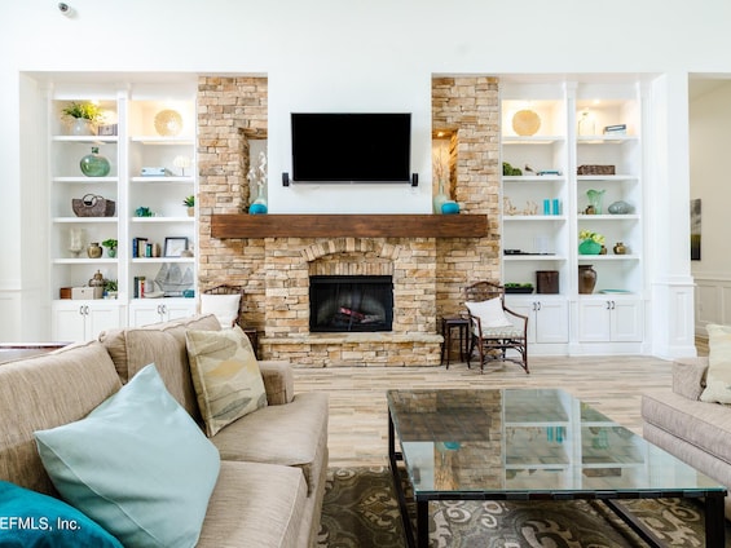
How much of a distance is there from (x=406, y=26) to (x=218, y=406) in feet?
15.3

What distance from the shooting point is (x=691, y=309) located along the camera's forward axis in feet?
16.7

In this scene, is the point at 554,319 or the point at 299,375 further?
the point at 554,319

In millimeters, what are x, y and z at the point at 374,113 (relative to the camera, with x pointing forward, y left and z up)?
(4912, -93, 1744)

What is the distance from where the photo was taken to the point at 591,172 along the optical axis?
17.7ft

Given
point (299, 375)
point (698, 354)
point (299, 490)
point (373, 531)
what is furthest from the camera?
point (698, 354)

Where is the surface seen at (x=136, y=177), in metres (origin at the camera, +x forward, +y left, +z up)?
(5.06, 2.60, 1.09)

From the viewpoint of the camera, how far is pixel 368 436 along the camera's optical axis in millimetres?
2824

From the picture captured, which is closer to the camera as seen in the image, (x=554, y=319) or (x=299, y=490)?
(x=299, y=490)

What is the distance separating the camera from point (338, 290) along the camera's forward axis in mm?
5184

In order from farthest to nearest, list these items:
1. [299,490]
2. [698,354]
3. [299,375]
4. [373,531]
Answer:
[698,354]
[299,375]
[373,531]
[299,490]

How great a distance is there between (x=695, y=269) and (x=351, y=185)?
5.32 m

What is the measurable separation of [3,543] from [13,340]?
16.2 ft

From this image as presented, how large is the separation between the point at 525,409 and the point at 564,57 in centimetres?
444

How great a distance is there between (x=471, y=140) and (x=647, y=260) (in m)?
2.48

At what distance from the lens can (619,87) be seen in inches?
211

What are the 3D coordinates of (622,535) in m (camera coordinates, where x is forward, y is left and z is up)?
(1.75, -0.98, -0.99)

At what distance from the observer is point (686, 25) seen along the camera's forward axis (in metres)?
5.09

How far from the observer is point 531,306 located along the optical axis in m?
5.29

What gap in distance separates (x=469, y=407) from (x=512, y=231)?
3.92m

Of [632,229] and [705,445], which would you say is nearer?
[705,445]

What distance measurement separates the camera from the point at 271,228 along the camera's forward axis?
4.81 metres

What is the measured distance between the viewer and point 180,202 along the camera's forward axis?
542 cm
